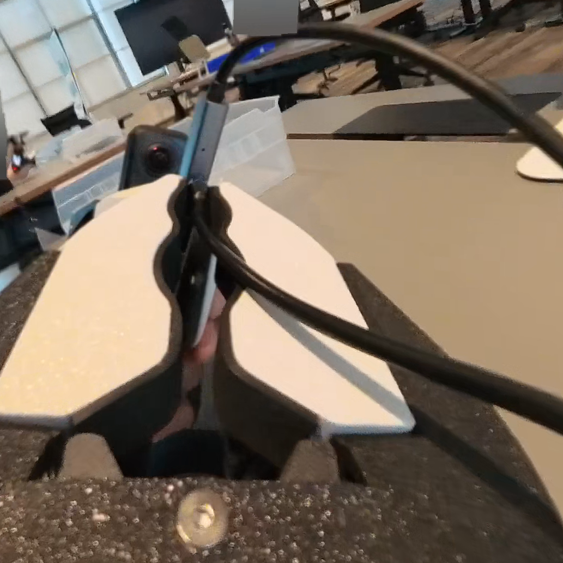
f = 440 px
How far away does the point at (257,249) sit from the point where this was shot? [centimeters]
about 9.9 cm
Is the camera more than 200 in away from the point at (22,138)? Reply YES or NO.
NO
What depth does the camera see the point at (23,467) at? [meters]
about 0.057 m
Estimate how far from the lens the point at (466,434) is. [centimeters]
about 7.4 cm
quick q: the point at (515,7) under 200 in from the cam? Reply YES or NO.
YES
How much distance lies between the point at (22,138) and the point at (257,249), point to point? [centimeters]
about 282.3 cm
